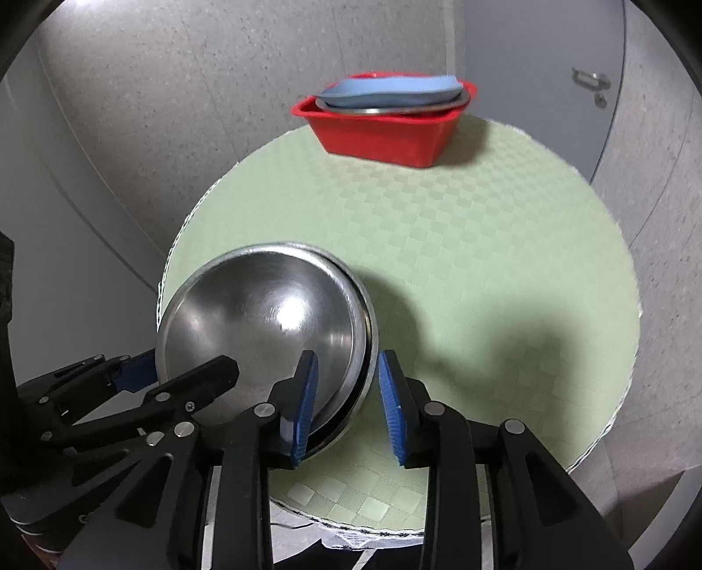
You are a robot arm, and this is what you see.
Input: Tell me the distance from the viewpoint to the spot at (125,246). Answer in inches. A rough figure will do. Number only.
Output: 41
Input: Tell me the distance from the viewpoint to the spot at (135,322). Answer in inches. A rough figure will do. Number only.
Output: 39
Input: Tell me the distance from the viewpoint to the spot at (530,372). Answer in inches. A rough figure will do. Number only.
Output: 7
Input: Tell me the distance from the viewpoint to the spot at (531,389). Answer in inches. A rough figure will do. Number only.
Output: 7
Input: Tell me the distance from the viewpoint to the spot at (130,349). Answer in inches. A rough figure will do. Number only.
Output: 36
